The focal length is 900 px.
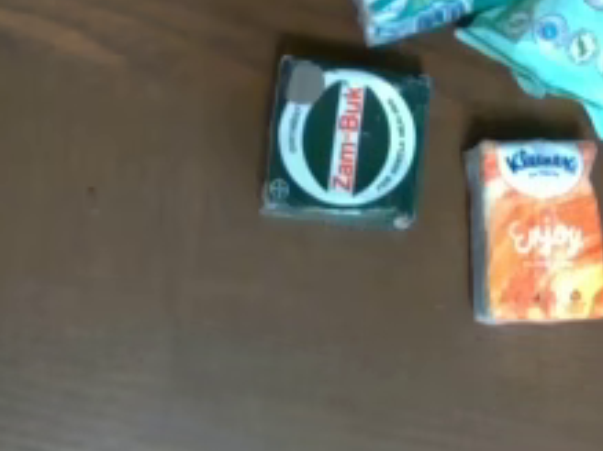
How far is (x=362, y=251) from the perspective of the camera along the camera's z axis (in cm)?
38.3

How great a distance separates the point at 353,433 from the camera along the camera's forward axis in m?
0.37

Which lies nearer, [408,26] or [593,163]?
[408,26]

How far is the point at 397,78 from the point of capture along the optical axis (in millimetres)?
368

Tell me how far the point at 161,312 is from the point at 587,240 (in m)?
0.18

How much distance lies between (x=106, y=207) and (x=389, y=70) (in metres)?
0.14

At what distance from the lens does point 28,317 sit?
370 millimetres

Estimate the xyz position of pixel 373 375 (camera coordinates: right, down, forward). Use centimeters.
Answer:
(3.1, 6.4, 37.6)

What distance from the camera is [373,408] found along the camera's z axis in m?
0.37

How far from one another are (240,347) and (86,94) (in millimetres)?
125

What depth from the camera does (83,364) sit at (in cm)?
36.9

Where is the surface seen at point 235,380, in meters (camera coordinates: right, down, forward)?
(-0.027, 0.065, 0.372)

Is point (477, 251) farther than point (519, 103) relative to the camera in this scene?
No

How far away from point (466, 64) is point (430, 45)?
0.70 inches

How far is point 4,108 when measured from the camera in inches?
15.02

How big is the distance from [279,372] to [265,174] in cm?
8.3

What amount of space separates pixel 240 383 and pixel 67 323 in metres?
0.08

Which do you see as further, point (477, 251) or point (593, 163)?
point (593, 163)

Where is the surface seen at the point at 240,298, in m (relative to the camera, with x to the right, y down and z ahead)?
(-0.025, 0.031, 0.377)

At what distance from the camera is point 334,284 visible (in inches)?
14.96

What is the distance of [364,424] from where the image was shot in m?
0.37
